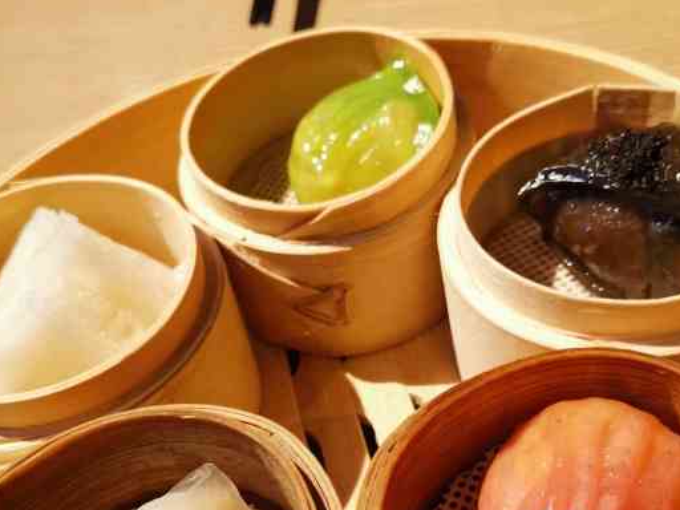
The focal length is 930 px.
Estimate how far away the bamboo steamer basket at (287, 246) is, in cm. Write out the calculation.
Opposite edges: (325, 29), (325, 357)
Real size: about 9.8 cm
Size in the image = 357 - 29 = 328 px
Distance from the camera = focal length * real size / size in the image = 930 * 9.8 / 328 = 27.8 cm
